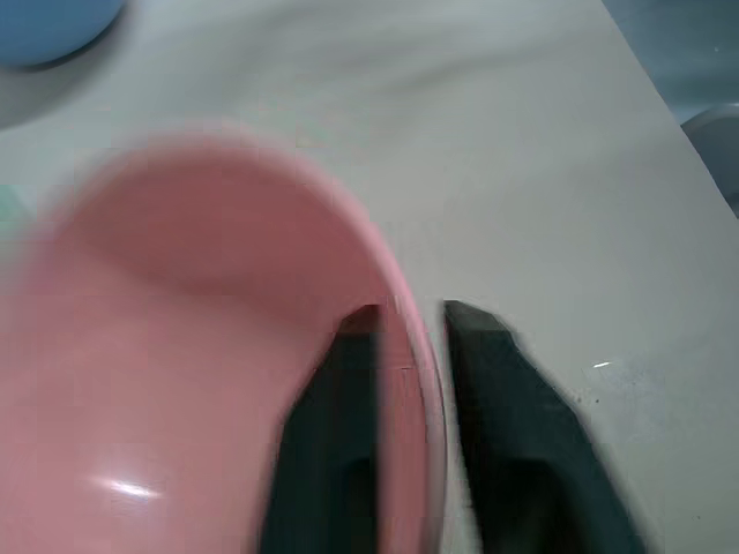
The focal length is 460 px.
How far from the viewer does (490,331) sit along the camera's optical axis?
77 mm

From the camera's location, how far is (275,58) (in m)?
0.227

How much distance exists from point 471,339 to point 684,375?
0.363 feet

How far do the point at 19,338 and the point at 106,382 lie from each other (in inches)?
1.08

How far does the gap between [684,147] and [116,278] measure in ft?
0.681

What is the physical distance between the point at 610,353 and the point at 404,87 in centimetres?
14.0

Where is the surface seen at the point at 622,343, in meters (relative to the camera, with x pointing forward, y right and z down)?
(0.151, 0.085, 0.022)

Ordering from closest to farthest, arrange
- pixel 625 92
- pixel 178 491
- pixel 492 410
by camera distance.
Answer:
pixel 492 410 < pixel 178 491 < pixel 625 92

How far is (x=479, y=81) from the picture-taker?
0.201 m

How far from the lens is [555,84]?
194 mm

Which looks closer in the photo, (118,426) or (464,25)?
(118,426)

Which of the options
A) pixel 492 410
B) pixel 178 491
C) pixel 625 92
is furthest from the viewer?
pixel 625 92

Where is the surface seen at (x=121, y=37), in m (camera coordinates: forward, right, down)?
(0.262, -0.142, -0.139)

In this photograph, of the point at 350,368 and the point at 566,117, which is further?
the point at 566,117

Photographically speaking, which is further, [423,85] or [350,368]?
[423,85]

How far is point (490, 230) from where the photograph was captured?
0.174 meters

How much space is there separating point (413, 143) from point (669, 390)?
0.428ft

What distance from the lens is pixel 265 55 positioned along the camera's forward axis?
0.230m

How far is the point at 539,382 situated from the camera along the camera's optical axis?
0.221 feet

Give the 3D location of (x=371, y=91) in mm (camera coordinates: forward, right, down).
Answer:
(209, 1, -85)

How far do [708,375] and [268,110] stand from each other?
0.667 feet

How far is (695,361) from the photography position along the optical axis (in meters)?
0.145

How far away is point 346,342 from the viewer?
7.7 centimetres
